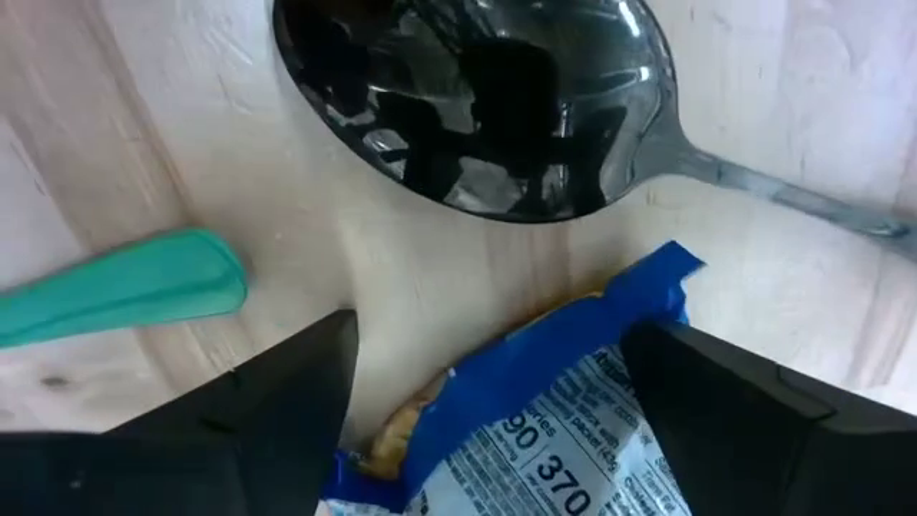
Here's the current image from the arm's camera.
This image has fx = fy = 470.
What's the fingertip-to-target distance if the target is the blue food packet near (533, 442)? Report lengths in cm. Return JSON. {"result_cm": 2.5}
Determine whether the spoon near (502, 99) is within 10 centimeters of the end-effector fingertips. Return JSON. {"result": true}
